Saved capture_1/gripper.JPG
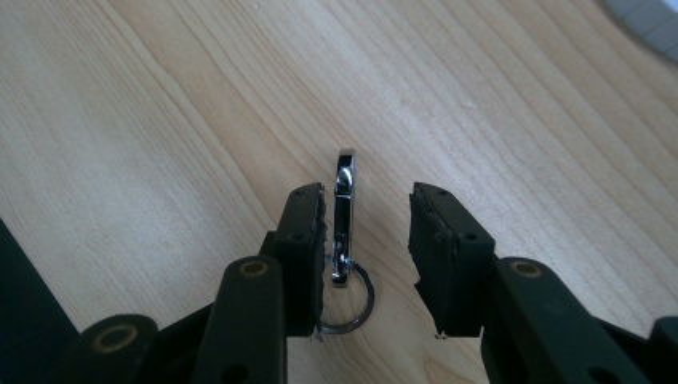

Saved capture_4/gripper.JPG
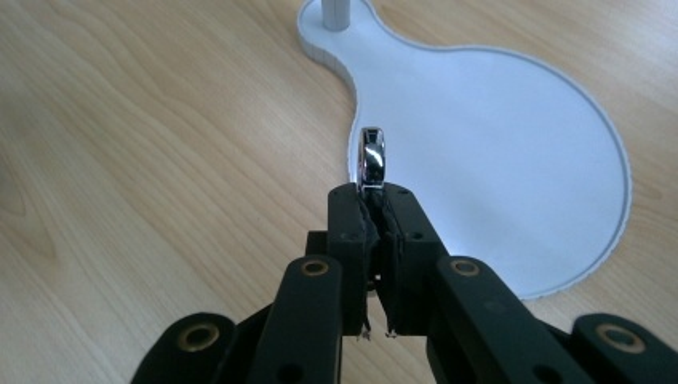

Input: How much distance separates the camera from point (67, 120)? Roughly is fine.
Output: About 25cm.
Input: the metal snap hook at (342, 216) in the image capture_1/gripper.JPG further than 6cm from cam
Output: yes
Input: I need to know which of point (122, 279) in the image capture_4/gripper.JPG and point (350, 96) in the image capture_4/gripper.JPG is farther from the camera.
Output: point (350, 96) in the image capture_4/gripper.JPG
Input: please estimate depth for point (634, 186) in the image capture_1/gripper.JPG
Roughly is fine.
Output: It's 13cm away.
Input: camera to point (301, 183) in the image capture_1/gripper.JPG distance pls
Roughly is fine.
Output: 14cm from the camera.
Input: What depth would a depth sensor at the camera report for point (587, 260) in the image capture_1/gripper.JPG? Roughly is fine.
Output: 13cm, roughly.
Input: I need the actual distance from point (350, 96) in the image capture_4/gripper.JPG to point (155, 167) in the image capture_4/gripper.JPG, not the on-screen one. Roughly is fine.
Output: Straight line: 14cm.
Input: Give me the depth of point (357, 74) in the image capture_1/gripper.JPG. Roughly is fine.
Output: 14cm from the camera.
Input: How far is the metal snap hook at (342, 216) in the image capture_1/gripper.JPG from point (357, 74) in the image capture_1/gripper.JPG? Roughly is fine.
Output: It's about 6cm.
